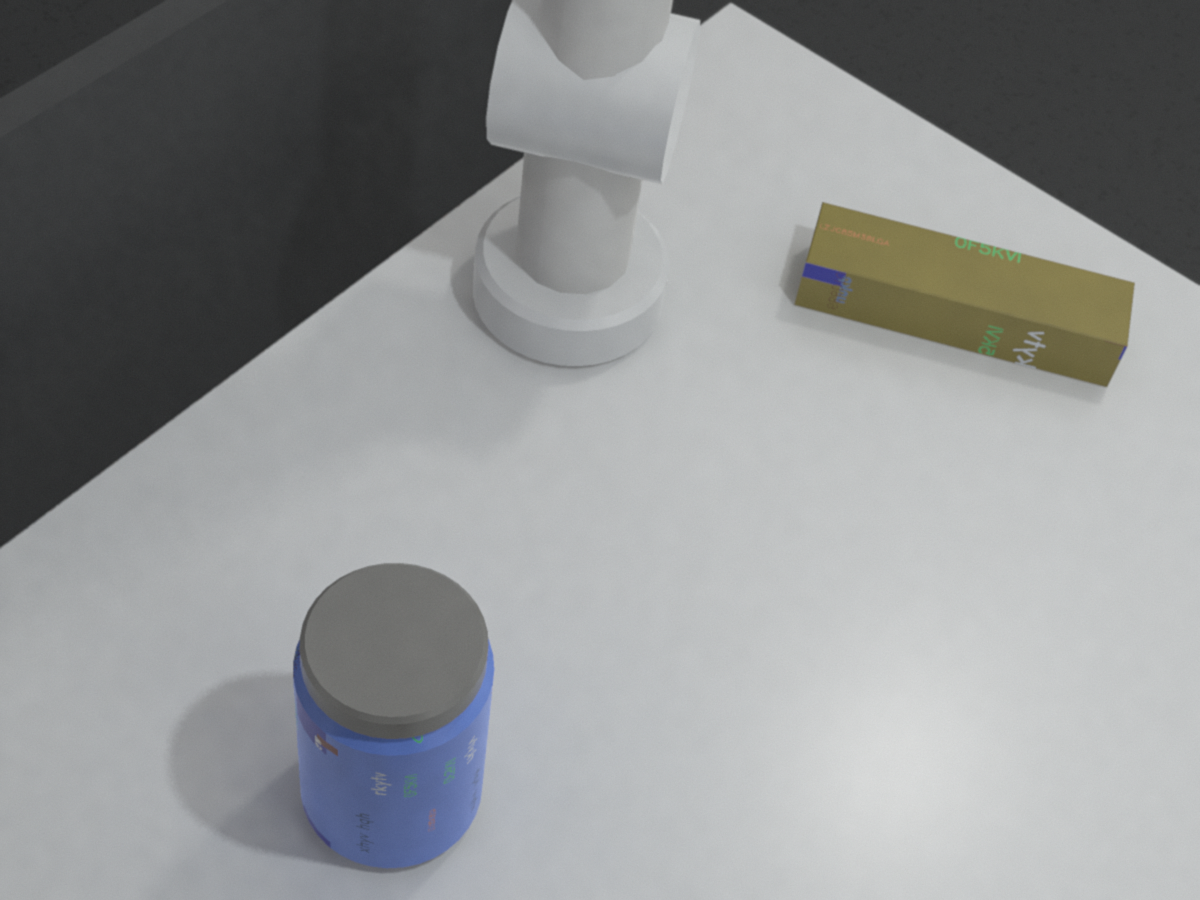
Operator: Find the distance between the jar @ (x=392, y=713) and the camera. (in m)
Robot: It's about 0.671 metres away.
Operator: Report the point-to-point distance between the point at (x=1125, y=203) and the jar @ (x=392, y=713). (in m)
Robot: Around 1.699 metres, point to point.
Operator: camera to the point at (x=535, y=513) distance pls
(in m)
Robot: That's 0.882 metres.
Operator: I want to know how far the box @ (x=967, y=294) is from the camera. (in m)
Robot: 0.949 metres or so.
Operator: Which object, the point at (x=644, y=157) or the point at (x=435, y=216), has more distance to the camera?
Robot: Looks like the point at (x=435, y=216).
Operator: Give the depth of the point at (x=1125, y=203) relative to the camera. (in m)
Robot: Estimated at 2.174 metres.
